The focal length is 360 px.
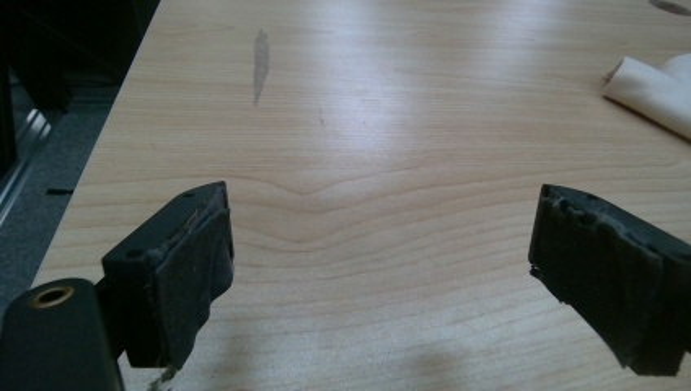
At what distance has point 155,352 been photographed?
0.06 metres

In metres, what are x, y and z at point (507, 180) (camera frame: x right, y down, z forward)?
(0.080, -0.008, 0.175)

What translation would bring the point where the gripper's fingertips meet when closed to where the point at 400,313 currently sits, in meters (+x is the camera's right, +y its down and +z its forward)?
(0.009, 0.033, 0.009)

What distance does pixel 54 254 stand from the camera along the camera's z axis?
0.12 metres

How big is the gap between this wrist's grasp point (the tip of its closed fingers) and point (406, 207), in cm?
4.5

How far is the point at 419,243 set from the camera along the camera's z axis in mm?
143

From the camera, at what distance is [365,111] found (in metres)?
0.20

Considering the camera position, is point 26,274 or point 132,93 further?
point 26,274

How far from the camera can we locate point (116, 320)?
0.205 feet

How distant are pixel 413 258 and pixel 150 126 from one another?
137 mm

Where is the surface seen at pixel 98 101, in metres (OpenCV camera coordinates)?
(-0.821, -0.313, 1.166)

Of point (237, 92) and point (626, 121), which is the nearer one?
point (237, 92)

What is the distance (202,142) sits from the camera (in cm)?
16.7

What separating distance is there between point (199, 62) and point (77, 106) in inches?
48.45

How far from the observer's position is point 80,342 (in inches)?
1.98

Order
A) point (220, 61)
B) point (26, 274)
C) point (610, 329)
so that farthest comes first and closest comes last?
point (26, 274), point (220, 61), point (610, 329)

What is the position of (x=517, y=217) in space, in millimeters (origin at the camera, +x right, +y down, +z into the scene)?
(78, 10, 160)

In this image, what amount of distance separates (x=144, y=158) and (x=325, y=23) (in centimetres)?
17.8

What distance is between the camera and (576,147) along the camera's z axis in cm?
20.2

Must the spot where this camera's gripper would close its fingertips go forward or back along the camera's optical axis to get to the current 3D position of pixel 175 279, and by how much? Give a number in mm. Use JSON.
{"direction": "back", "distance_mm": 48}

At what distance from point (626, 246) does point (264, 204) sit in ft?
0.39

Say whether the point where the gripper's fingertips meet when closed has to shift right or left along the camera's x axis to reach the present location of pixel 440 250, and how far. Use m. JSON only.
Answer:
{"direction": "right", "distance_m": 0.029}

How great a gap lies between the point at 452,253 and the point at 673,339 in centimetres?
8.2

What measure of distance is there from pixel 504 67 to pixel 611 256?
22.7cm

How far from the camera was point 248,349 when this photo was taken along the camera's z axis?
109 mm

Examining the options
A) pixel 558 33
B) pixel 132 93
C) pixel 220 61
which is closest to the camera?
pixel 132 93

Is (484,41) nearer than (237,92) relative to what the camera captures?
No
